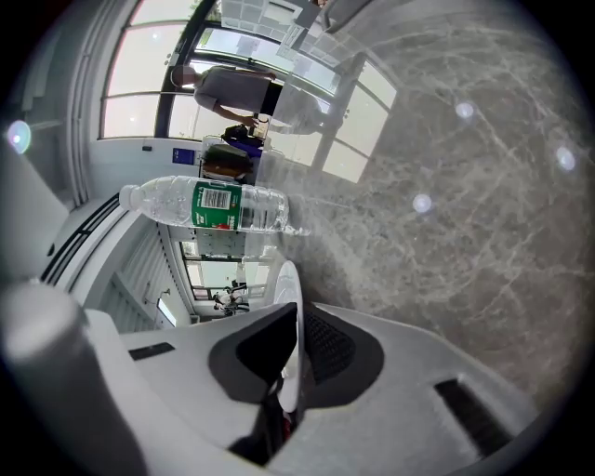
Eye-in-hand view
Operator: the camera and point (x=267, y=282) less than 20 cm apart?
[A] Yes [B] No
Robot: B
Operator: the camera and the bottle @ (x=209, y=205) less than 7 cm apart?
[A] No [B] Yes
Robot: A
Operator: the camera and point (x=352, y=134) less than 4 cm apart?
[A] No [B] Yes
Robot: A
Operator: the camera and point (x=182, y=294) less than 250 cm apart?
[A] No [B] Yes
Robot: A
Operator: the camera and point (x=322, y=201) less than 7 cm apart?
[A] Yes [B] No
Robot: B
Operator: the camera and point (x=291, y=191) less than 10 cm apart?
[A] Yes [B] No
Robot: B
